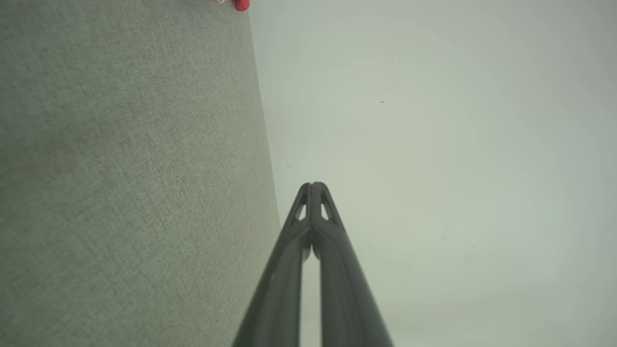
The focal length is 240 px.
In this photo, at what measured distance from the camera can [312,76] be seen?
501mm
